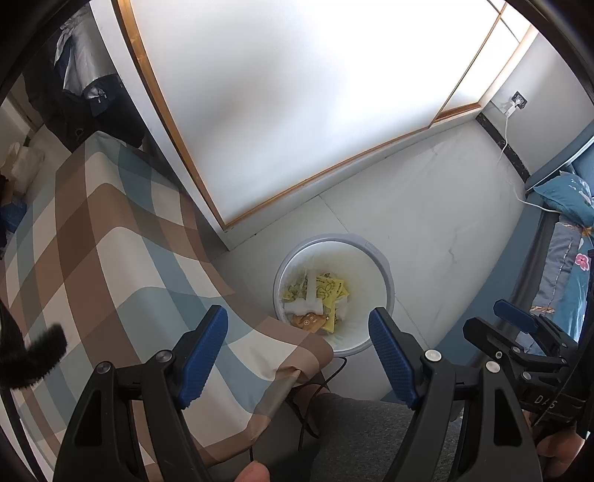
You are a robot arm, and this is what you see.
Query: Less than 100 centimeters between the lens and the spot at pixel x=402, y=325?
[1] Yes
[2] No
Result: [1] Yes
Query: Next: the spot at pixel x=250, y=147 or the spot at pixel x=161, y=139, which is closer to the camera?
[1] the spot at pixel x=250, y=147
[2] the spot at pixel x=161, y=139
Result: [2] the spot at pixel x=161, y=139
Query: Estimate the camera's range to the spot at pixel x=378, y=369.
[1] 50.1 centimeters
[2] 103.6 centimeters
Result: [1] 50.1 centimeters
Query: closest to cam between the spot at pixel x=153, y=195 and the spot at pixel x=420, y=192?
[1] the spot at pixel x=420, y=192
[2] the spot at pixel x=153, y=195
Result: [2] the spot at pixel x=153, y=195
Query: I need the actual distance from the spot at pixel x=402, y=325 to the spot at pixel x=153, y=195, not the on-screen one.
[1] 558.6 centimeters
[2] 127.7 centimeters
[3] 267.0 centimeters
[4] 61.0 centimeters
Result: [4] 61.0 centimeters
